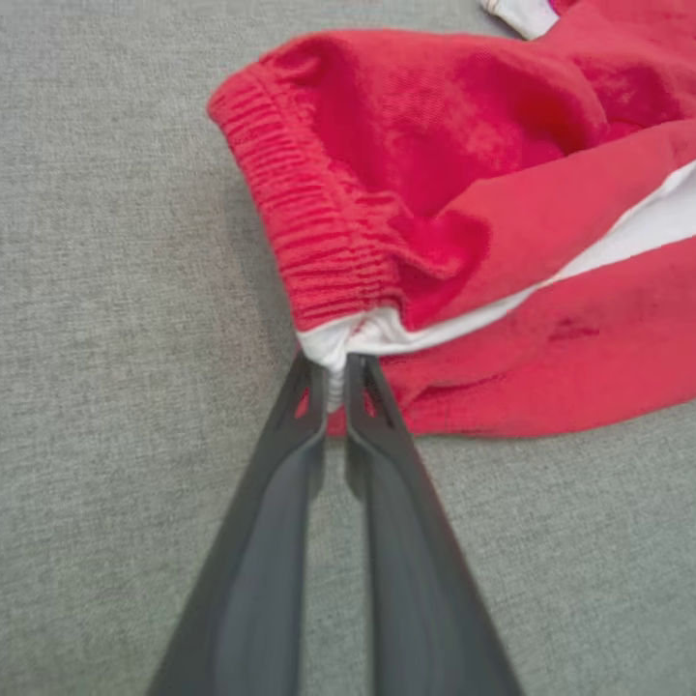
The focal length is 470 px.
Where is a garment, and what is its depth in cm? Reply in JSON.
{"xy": [671, 235], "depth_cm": 17.2}
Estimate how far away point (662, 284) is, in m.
0.170
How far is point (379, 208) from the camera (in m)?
0.114
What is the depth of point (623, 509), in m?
0.156
